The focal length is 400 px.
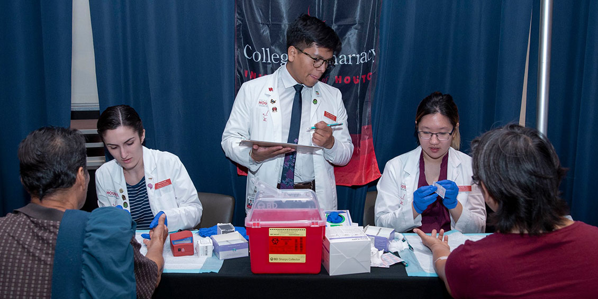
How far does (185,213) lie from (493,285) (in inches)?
57.1

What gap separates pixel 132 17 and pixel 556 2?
297 centimetres

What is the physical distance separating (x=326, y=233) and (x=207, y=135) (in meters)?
1.61

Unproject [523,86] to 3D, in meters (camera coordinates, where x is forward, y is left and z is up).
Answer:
(2.83, -1.60, 0.45)

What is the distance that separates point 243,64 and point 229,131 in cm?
62

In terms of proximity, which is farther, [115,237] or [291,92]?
[291,92]

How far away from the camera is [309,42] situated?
2279 mm

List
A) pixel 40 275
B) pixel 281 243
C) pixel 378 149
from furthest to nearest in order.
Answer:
pixel 378 149 > pixel 281 243 > pixel 40 275

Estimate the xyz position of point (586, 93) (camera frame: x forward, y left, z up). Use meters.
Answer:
(2.74, -1.98, 0.39)

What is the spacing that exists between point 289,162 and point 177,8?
136cm

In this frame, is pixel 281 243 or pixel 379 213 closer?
pixel 281 243

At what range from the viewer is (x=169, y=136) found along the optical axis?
9.39 feet

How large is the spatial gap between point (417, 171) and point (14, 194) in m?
2.76

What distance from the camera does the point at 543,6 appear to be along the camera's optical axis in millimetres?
2594

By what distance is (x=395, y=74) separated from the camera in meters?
2.87

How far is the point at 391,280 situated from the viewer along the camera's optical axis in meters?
1.48

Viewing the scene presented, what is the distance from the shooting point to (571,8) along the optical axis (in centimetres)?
279

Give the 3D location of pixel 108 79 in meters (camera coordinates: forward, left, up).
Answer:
(2.73, 1.31, 0.48)

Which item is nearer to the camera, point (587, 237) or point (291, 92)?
point (587, 237)

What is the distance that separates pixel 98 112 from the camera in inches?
119

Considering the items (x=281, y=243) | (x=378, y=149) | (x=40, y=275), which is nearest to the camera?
(x=40, y=275)

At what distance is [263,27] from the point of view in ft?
9.18

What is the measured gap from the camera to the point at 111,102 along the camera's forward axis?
276 cm
